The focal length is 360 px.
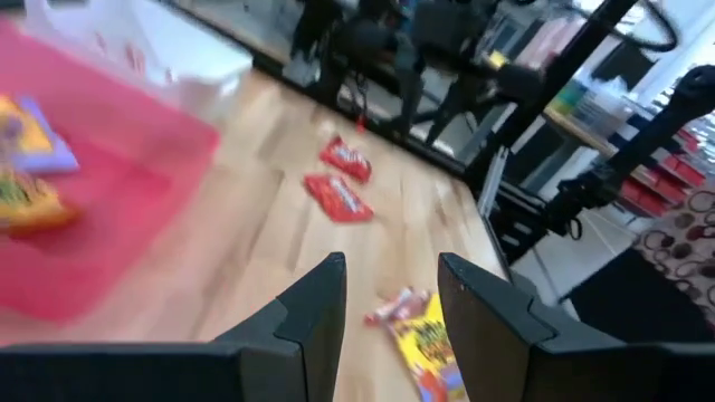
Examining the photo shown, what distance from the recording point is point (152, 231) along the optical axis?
0.970 feet

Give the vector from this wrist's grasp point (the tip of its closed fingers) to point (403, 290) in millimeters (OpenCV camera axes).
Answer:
(37, 75, 285)

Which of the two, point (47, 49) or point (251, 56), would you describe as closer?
point (47, 49)

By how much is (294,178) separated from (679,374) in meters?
0.444

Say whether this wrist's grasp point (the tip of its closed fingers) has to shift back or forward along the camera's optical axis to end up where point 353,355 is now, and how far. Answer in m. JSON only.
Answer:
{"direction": "forward", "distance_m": 0.195}

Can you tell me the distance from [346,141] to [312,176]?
0.174m

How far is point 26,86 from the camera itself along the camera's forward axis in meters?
0.310

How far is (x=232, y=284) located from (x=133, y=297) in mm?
72

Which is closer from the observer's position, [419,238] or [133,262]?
[133,262]

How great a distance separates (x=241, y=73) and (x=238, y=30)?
0.366 metres

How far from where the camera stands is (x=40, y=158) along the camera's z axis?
282 millimetres

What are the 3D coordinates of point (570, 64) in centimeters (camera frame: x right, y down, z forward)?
(37.5, -25.1, 64.2)

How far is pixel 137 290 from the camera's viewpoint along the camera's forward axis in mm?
253

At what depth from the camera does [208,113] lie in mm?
413

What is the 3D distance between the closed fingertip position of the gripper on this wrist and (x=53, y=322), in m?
0.226

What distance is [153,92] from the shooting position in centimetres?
35.7

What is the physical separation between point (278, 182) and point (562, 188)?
67.7 centimetres

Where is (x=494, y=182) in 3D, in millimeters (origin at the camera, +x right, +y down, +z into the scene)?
(266, -44, 719)

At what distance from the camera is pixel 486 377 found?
75mm

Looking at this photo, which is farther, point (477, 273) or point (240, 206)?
point (240, 206)

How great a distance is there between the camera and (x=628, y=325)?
2181mm

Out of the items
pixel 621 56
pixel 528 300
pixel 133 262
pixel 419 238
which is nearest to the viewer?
pixel 528 300

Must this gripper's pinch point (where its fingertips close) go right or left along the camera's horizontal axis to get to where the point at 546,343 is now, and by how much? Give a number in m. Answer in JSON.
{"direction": "right", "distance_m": 0.020}

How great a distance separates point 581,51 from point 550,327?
0.730m

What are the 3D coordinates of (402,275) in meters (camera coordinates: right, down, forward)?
(0.049, 0.083, 0.423)

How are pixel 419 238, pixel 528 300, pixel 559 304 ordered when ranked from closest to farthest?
pixel 528 300
pixel 419 238
pixel 559 304

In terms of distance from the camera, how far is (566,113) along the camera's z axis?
7.367ft
